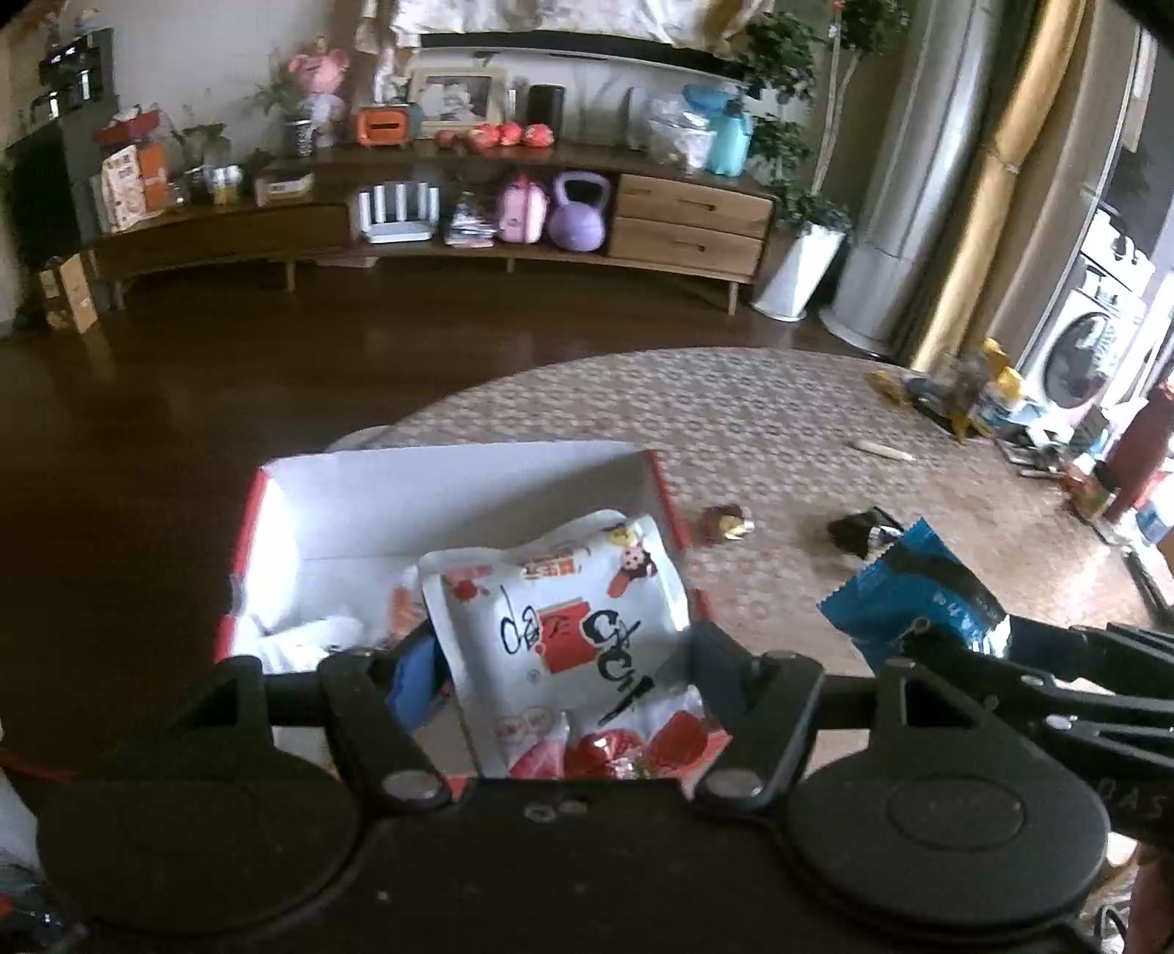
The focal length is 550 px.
* **the white snack bag at 560,627 physical width:** 6.4 centimetres
* **depth at the blue packet:** 15.0 centimetres
